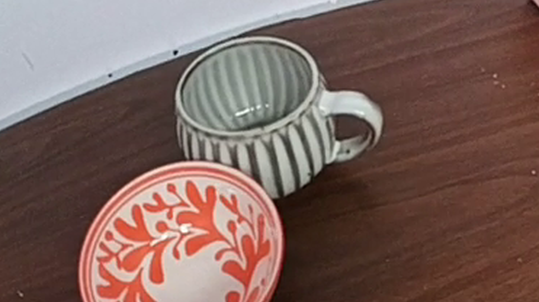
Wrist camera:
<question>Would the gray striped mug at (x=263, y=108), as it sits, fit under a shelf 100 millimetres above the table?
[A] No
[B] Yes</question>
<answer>[B]</answer>
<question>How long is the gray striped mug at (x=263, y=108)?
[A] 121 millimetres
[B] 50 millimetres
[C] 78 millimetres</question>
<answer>[A]</answer>
